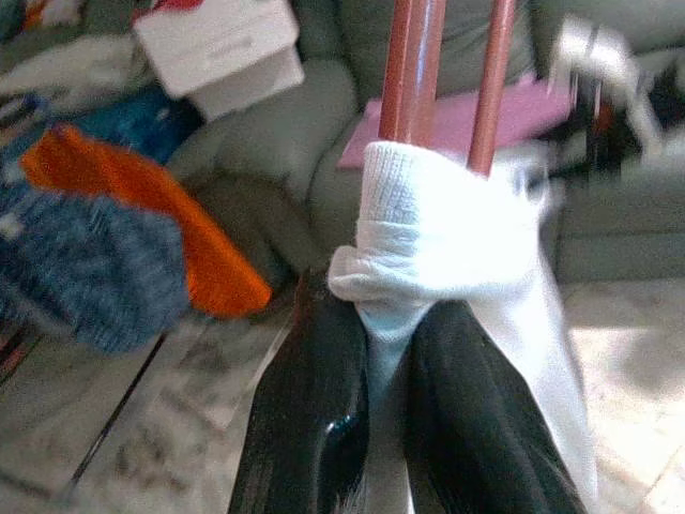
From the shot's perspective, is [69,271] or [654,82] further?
[69,271]

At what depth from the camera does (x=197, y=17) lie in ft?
3.442

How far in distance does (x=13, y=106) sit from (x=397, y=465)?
3.517ft

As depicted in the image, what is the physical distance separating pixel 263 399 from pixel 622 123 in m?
0.373

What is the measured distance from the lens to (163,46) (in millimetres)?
1053

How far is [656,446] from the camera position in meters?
0.823

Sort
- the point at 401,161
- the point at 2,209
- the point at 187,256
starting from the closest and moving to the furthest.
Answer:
the point at 401,161, the point at 2,209, the point at 187,256

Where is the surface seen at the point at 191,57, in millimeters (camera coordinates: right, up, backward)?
(-383, 494, -1066)

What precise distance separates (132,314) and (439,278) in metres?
0.918

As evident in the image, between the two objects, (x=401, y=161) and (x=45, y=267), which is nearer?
(x=401, y=161)

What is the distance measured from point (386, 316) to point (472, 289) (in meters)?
0.017

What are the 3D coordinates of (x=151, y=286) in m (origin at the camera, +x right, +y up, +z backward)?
(-0.392, -0.059, -0.873)

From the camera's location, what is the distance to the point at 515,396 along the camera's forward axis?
6.1 cm

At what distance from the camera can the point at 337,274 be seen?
0.074 m

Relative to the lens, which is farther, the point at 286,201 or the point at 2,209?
the point at 286,201

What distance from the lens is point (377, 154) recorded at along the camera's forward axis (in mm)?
68

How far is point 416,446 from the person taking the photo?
6.7 cm

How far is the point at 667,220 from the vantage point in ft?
2.791

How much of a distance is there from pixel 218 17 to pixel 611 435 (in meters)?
1.272

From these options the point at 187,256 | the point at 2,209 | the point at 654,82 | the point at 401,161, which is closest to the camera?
the point at 401,161

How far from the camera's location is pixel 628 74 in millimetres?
321

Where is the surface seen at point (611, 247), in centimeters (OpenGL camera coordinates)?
(58.2, 2.0, -94.5)

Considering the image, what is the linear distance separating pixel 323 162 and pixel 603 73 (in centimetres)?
76.9
